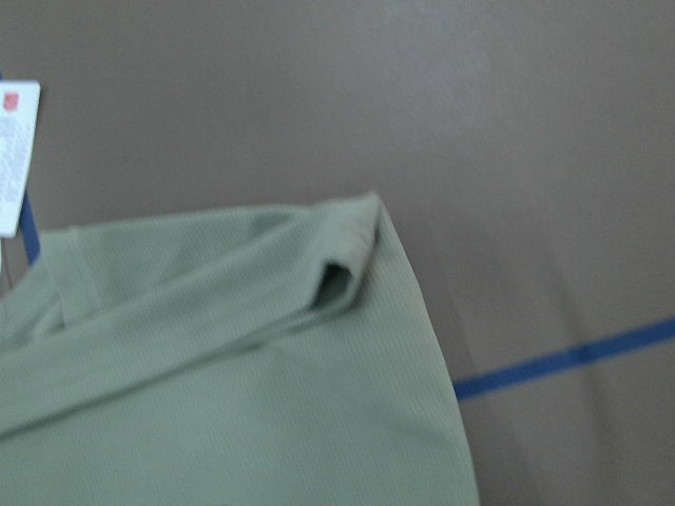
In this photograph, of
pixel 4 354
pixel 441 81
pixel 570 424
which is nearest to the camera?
pixel 570 424

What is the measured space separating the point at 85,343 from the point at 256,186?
121mm

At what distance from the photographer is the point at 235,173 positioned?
24.9 centimetres

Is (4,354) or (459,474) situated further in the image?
(4,354)

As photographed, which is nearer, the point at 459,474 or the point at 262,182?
the point at 459,474

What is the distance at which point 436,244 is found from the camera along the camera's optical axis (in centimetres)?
23.3

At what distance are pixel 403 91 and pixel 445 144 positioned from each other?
0.04 metres

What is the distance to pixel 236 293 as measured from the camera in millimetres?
240

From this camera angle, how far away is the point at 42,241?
0.872ft

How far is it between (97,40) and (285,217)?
0.15 metres

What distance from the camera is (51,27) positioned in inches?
11.02

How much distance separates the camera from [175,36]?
265 mm

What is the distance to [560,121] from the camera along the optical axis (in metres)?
0.23

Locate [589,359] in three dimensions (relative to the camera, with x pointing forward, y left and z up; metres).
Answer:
(0.218, -0.112, -0.049)

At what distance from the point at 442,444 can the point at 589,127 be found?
16.2 centimetres

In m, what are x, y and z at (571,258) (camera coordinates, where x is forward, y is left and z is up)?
(0.223, -0.106, -0.003)

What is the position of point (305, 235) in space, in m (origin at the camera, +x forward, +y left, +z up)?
(0.235, 0.016, 0.008)

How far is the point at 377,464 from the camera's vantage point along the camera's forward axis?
0.741 ft

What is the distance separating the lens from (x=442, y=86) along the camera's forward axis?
23.9 cm

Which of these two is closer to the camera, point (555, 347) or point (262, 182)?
point (555, 347)

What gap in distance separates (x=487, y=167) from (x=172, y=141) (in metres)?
0.16

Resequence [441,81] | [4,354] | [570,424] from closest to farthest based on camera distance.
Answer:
[570,424] < [441,81] < [4,354]

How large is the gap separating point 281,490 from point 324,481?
2.2 cm
